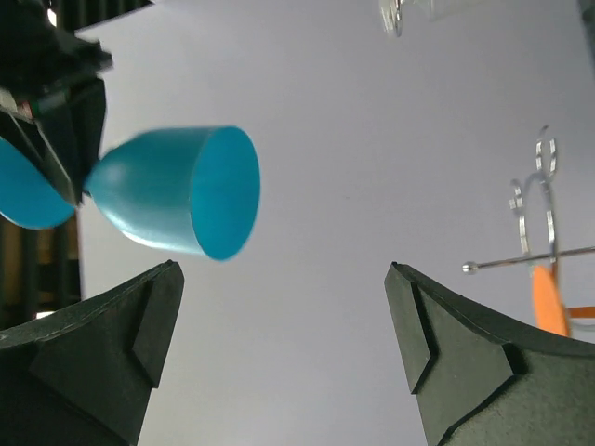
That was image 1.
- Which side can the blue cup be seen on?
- left
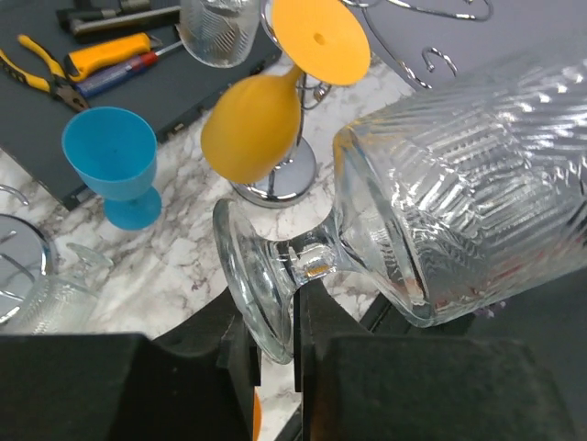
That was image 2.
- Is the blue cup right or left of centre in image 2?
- left
